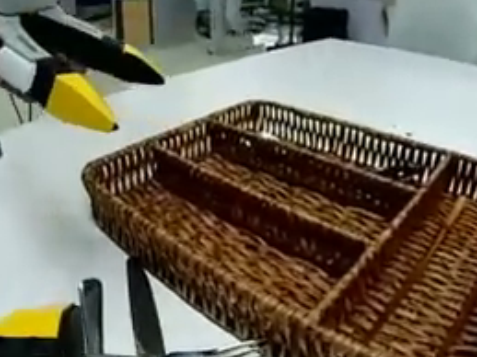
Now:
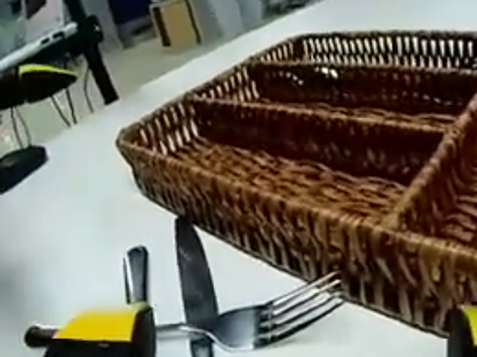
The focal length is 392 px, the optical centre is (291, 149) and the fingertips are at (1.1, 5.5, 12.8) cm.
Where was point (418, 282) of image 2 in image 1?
out of view
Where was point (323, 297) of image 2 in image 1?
[253, 355]
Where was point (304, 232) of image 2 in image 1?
[244, 303]
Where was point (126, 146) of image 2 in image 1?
[90, 181]
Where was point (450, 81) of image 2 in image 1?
[382, 188]
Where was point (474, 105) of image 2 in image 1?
[397, 223]
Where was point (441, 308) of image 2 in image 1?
out of view
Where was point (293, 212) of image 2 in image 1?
[239, 290]
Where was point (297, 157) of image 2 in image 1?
[240, 226]
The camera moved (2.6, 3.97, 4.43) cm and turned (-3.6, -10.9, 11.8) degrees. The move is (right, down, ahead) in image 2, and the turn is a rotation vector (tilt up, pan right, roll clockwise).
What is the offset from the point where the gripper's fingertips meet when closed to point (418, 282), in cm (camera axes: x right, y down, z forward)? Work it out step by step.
In image 1: out of view, so can't triangulate
Estimated depth ~ 13.9 cm
Right of the camera ~ 4.9 cm
Down from the camera ~ 5.1 cm
Offset = (right, down, depth) - fingertips = (4.9, 5.1, 13.9) - (1.1, 5.5, 12.8) = (3.8, -0.4, 1.1) cm
Between the fingers? maybe
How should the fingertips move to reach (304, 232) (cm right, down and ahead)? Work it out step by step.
In image 1: (244, 303)
Lens distortion: significant, but it mostly cancels in the depth
Without the rotation = (244, 303) rotated by (3.6, 10.9, -11.8) degrees = (348, 274)
Parallax in x = 348 - 304 = 44 px
Pixels from centre = 348 - 291 = 57 px
Depth = (focal length * move right - pixels from centre * move ahead) / parallax = (392 * 2.6 - 57 * 4.43) / 44 = (1019.2 - 252.51) / 44 = 766.69 / 44 = 17.4 cm
Right of the camera = (x - centre x) * depth / focal length = (304 - 291) * 17.4 / 392 = 0.6 cm
Down from the camera = (y - centre y) * depth / focal length = (232 - 149) * 17.4 / 392 = 3.7 cm
Offset = (right, down, depth) - fingertips = (0.6, 3.7, 17.4) - (1.1, 5.5, 12.8) = (-0.5, -1.8, 4.6) cm
Between the fingers? no
